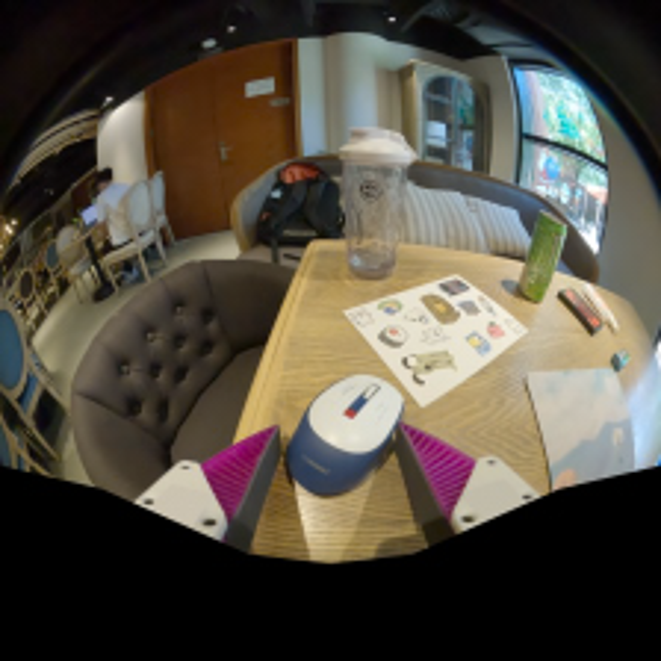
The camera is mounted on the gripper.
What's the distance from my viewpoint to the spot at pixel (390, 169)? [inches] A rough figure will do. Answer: 10 inches
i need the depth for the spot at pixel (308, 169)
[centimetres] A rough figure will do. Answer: 119 centimetres
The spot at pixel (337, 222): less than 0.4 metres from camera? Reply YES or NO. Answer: NO
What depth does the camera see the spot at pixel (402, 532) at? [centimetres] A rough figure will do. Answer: 14 centimetres
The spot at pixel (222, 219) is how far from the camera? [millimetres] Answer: 2714 millimetres
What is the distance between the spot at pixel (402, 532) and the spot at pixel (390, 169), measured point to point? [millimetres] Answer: 358 millimetres
